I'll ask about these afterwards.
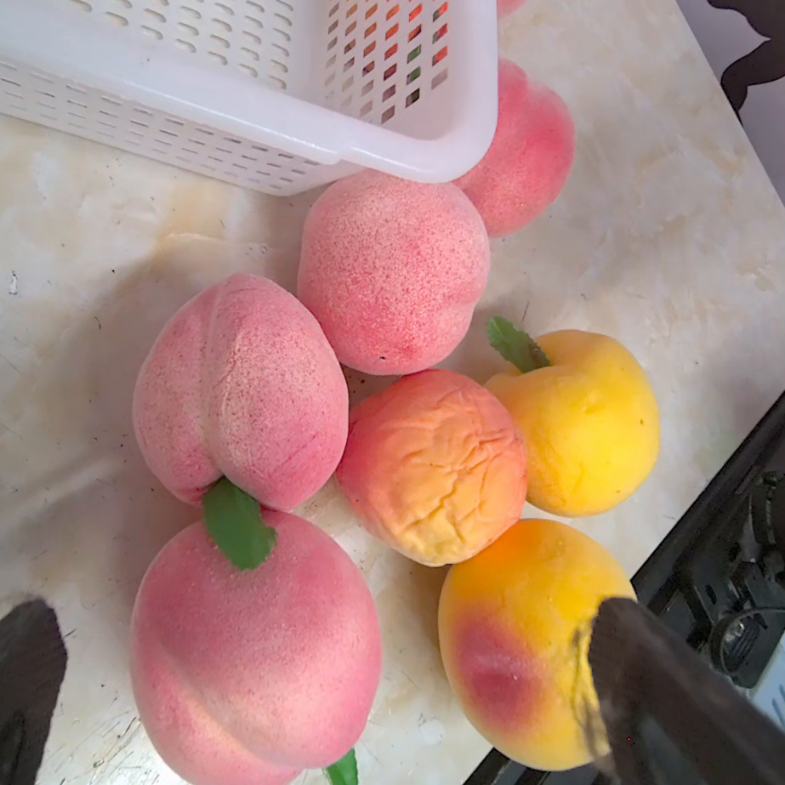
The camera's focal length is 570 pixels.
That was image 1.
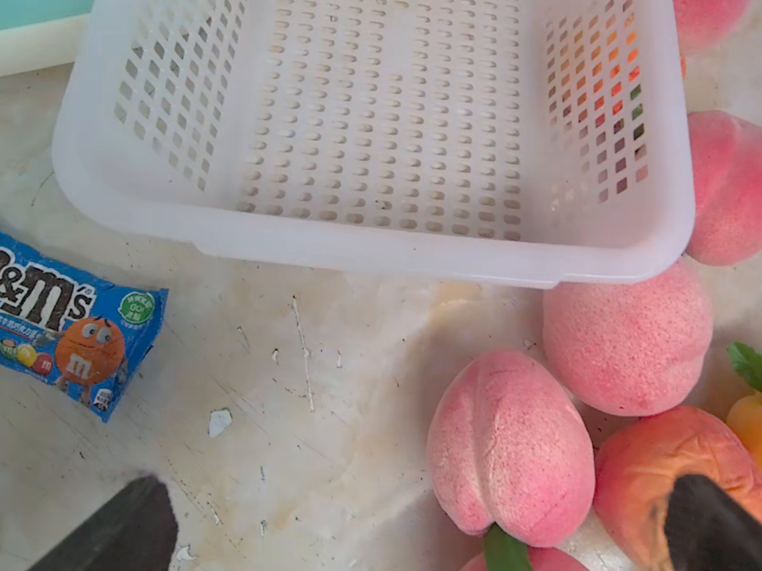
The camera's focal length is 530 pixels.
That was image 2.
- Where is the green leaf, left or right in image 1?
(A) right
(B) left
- (B) left
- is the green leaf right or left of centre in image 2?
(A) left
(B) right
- (B) right
